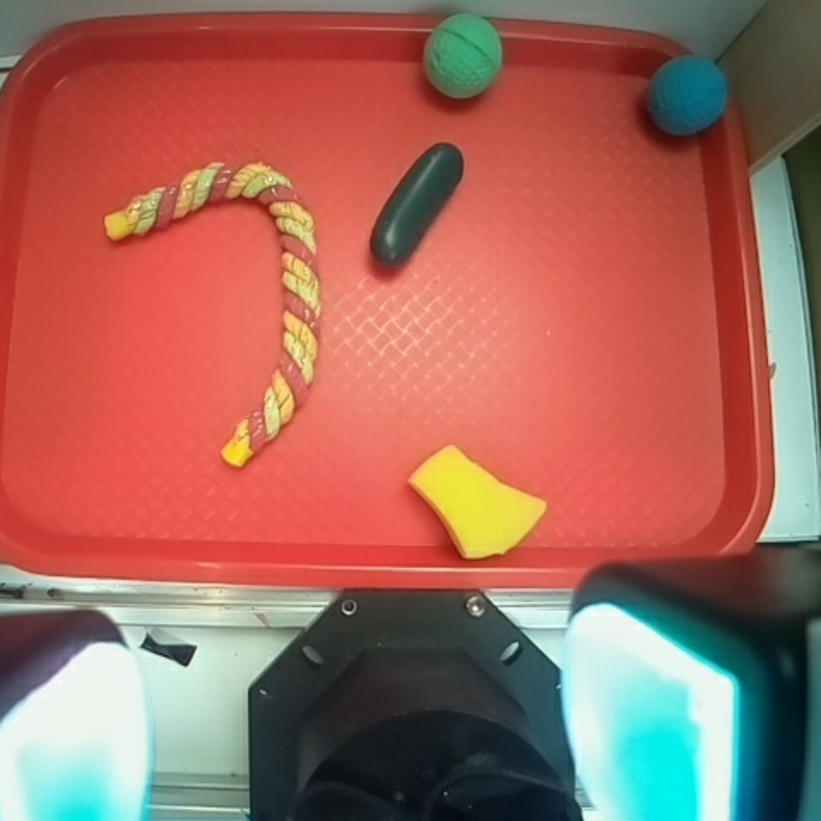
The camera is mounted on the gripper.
[request] Checking: how far is the blue ball at pixel (685, 94) from my camera right now in cm? No need to be exact. Write numbers in words.
[reply] twenty-eight centimetres
[request] Width of the blue ball at pixel (685, 94) please. [cm] No need to be exact. Write numbers in words.
[reply] four centimetres
[request] In this picture, how far from the camera is the red tray at pixel (596, 445) in cm? No need to be exact. Write numbers in words.
[reply] twenty-nine centimetres
[request] If I'm looking through this camera, how far away is the green ball at pixel (462, 57) in cm? No need to be exact. Write numbers in words.
[reply] twenty-eight centimetres
